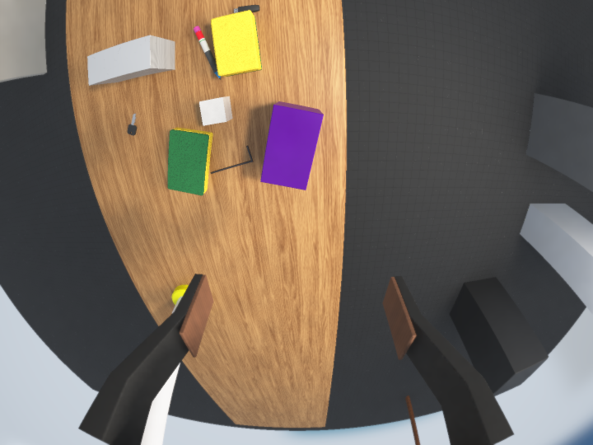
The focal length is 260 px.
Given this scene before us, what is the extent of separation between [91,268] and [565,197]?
11.716 feet

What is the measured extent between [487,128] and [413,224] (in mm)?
651

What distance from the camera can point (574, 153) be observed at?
25.49 inches

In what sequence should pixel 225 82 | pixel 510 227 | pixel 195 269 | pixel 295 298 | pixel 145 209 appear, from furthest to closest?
1. pixel 510 227
2. pixel 295 298
3. pixel 195 269
4. pixel 145 209
5. pixel 225 82

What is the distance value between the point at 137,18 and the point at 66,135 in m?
1.29

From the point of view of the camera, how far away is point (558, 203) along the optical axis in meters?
1.13

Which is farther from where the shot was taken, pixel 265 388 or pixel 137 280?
pixel 265 388

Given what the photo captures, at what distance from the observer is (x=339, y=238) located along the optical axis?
0.48m

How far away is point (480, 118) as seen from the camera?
94.8 centimetres

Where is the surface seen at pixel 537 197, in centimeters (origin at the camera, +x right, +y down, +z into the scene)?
(156.7, -16.3, 113.3)

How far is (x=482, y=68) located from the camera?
0.82 meters

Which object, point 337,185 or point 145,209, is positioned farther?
point 145,209

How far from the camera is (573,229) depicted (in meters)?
0.86

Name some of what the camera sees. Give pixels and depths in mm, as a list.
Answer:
- plug [247, 7]: 274 mm
- pen [206, 49]: 305 mm
- hex key [236, 164]: 406 mm
- sponge [235, 44]: 281 mm
- block [216, 110]: 329 mm

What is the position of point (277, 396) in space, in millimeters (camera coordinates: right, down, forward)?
(-78, 703, 866)

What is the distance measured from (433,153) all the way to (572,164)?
0.76 metres

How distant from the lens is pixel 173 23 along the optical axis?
28.4cm

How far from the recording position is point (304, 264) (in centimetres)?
50.9
